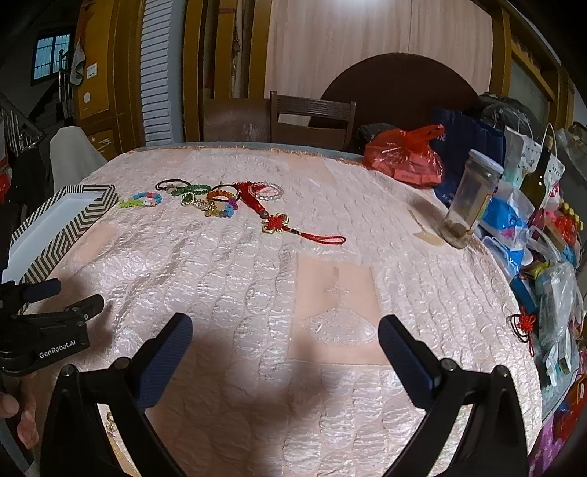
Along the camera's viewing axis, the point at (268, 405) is 15 cm out.
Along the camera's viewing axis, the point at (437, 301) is 23 cm out.
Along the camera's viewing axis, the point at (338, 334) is 20 cm out.
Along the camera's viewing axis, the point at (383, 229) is 34 cm out.
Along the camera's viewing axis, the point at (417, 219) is 38 cm out.
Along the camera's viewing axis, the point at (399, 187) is 46 cm out.
